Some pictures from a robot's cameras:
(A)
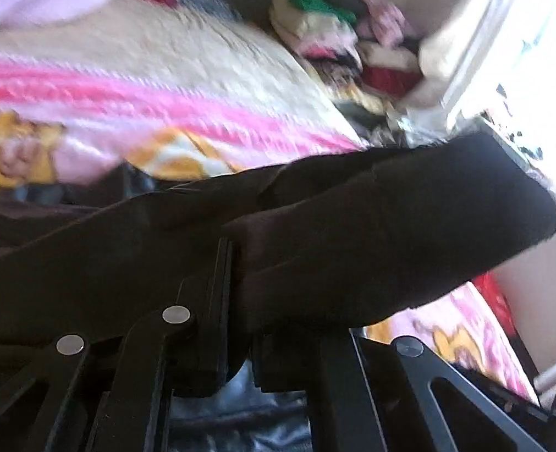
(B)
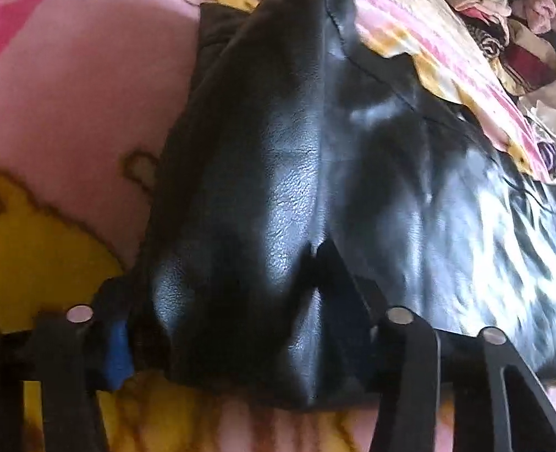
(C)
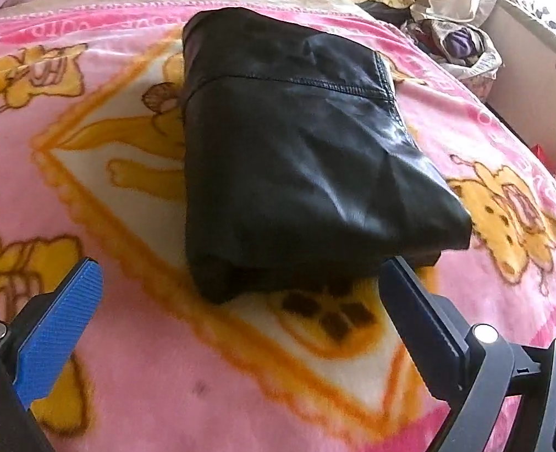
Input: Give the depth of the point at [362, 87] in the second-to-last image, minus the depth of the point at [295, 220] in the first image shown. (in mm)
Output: 80 mm
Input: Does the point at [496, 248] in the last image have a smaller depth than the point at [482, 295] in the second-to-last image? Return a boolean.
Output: false
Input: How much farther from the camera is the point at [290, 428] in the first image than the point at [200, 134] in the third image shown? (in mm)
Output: 39 mm
